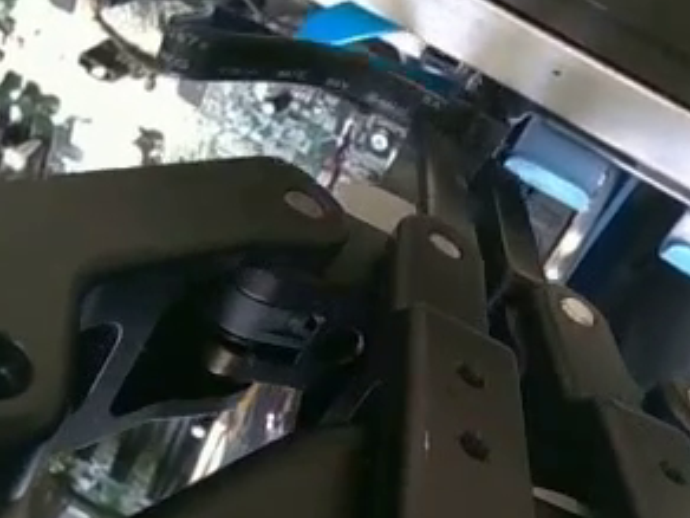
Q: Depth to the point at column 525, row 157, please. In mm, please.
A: Somewhere near 159 millimeters.
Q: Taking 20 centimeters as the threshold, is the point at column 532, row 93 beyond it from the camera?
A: No.
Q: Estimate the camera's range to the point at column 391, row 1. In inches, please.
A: Estimated at 5.8 inches.
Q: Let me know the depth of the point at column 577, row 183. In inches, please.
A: Somewhere near 6.3 inches.
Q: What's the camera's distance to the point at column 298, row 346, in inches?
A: 4.4 inches, roughly.
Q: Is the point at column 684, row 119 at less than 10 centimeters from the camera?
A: No.
